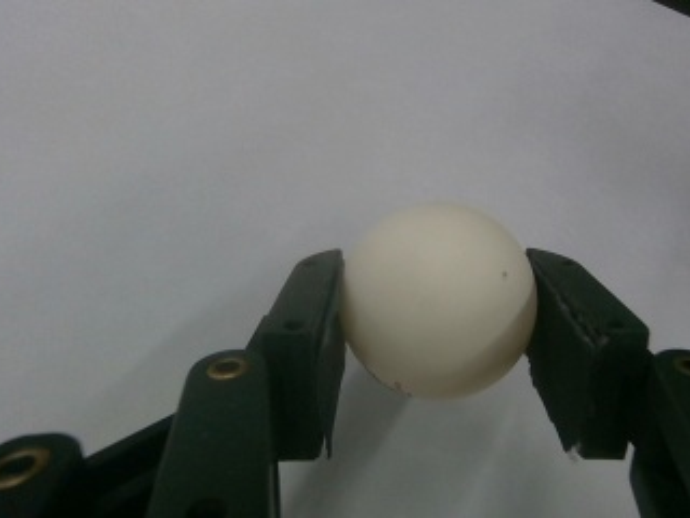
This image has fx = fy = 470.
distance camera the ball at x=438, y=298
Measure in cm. 7.0cm
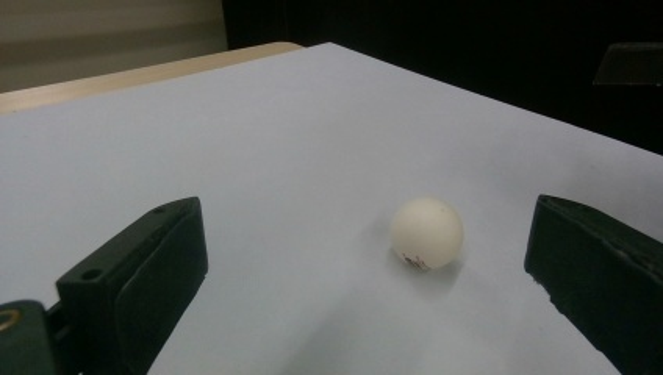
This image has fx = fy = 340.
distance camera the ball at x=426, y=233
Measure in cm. 17.4cm
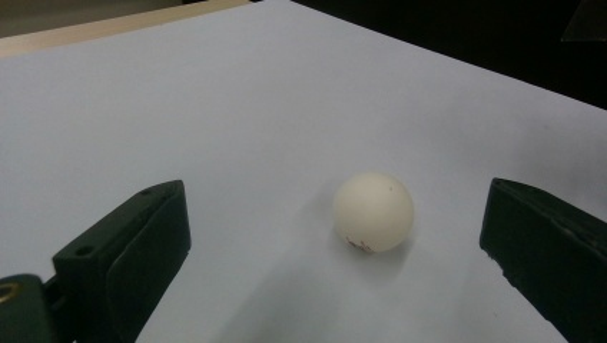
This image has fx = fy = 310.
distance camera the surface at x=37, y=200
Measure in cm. 16.5cm
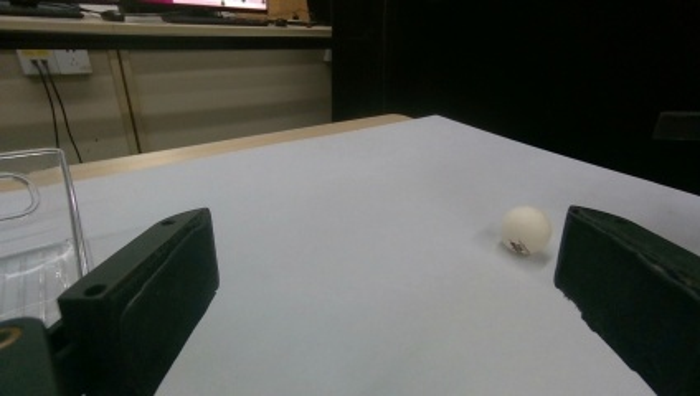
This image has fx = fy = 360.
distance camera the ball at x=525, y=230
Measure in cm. 28.2cm
